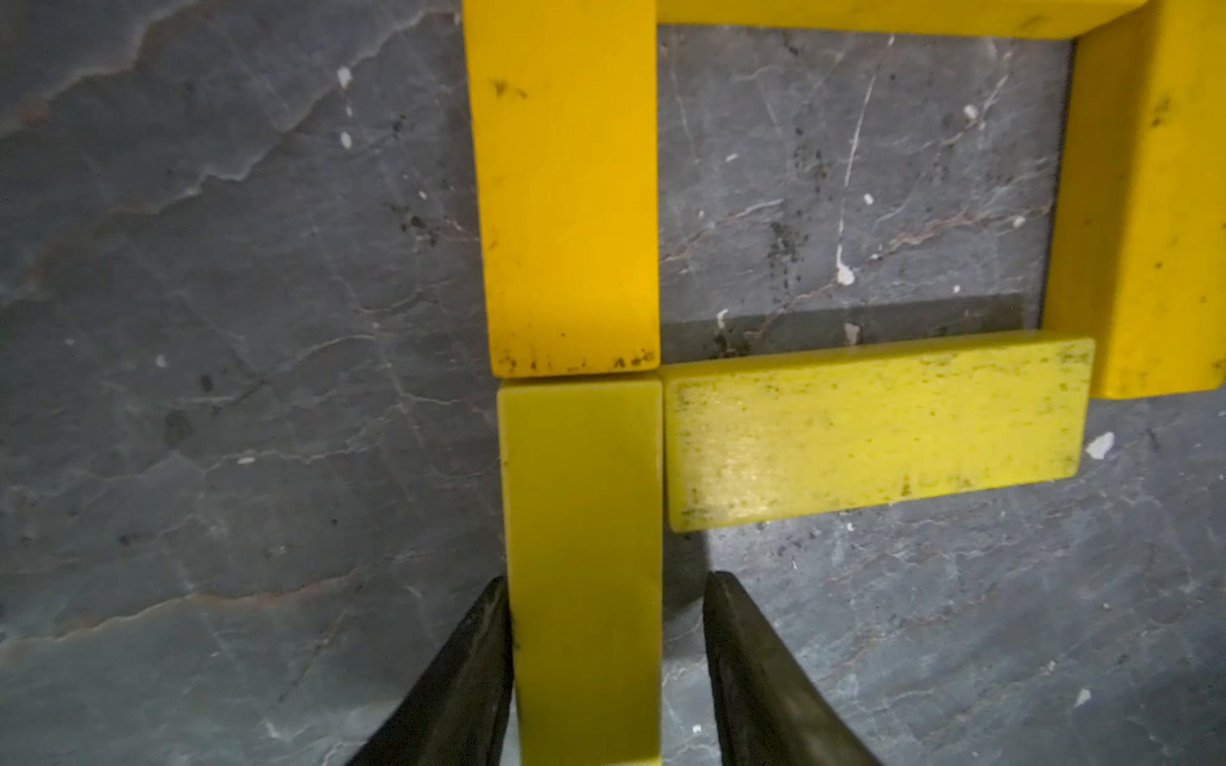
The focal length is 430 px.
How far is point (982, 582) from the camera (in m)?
0.11
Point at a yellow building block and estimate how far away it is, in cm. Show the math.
Pixel: (581, 435)
Edge pixels: (508, 573), (661, 568)
Apparent size = √((661 - 508)² + (573 - 568)²) = 153 px
Actual size ≈ 2.8 cm
Depth = focal length · actual size / apparent size = 430 · 2.8 / 153 = 7.9 cm
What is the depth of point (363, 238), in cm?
8.0
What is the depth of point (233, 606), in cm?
8.9
